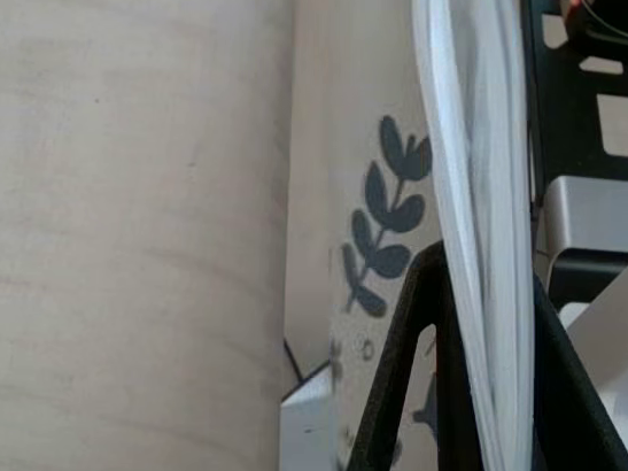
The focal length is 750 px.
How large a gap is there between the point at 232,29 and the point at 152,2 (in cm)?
3.0

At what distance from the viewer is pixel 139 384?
215 mm

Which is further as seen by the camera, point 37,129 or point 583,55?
point 583,55

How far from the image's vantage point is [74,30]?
275 mm

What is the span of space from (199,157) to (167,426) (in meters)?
0.090

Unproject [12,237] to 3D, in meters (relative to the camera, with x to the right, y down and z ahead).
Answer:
(-0.088, 0.001, 0.234)

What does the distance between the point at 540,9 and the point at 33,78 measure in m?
0.381

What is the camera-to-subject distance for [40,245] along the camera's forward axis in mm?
233

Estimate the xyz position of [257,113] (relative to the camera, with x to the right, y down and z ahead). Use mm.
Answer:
(-19, -43, 274)

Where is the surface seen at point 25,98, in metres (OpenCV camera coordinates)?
(-0.092, -0.044, 0.259)

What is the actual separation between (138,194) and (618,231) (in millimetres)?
301

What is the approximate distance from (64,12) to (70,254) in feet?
0.317

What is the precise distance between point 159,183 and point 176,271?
3.2 centimetres

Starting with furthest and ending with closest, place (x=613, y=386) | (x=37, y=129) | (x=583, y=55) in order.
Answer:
(x=583, y=55)
(x=613, y=386)
(x=37, y=129)

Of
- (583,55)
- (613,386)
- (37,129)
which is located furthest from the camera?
(583,55)

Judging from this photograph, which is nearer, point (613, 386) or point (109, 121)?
point (109, 121)

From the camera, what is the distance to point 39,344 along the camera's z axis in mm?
218

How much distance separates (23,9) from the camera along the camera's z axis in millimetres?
278

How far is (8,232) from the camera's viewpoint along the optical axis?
23.4 cm

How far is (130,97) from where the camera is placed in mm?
263

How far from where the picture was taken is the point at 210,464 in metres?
0.209

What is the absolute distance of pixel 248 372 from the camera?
229 mm

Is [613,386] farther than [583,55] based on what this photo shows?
No
